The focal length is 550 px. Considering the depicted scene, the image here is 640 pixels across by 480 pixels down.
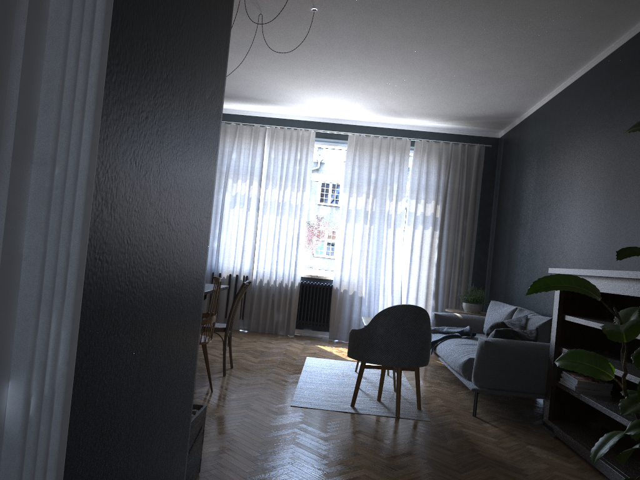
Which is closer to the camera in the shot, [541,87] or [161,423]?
[161,423]

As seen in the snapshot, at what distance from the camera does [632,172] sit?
3950mm

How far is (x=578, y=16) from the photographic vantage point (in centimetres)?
401

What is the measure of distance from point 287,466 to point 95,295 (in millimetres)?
2009

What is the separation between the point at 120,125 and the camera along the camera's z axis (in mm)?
1166

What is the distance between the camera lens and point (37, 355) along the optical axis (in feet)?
2.85

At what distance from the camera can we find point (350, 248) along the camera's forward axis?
742 centimetres

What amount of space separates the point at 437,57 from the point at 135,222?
4.38 meters

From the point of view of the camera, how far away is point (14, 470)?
2.79ft

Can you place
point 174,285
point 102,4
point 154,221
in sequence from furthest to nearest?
1. point 174,285
2. point 154,221
3. point 102,4

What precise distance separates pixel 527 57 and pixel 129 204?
4510 mm

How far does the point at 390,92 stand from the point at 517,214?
204 cm

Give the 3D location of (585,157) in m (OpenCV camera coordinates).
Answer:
(2.28, -0.78, 4.74)

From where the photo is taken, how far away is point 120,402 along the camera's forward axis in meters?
1.32

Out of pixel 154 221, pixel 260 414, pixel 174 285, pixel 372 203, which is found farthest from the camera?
pixel 372 203

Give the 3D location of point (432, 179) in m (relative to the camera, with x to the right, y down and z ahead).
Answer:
(1.51, -0.93, 7.40)

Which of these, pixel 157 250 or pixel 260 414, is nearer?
pixel 157 250

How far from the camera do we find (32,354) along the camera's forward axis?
86cm

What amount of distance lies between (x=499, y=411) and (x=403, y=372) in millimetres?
1348

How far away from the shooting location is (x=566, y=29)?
423cm

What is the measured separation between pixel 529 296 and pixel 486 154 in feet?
8.21

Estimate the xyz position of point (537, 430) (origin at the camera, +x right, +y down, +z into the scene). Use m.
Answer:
(1.56, 1.30, 3.98)

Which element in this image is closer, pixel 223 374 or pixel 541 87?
pixel 223 374
